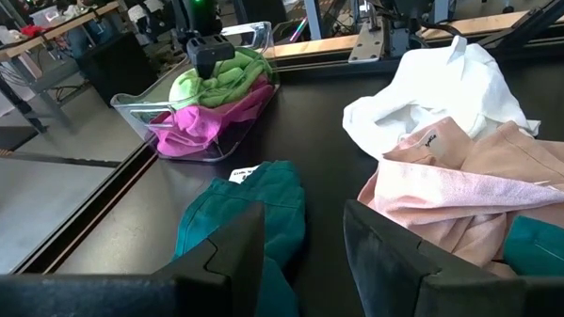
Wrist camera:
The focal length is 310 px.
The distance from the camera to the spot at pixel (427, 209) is 9 in.
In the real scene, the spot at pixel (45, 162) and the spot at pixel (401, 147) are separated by 132 in, point to point.
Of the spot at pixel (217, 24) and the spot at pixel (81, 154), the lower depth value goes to the spot at pixel (217, 24).
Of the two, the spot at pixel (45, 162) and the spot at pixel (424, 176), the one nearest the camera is the spot at pixel (424, 176).
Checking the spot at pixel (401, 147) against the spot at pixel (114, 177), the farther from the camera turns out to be the spot at pixel (114, 177).
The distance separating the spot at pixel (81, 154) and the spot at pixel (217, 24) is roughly 110 in.
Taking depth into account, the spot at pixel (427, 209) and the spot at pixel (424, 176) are 1 in apart.
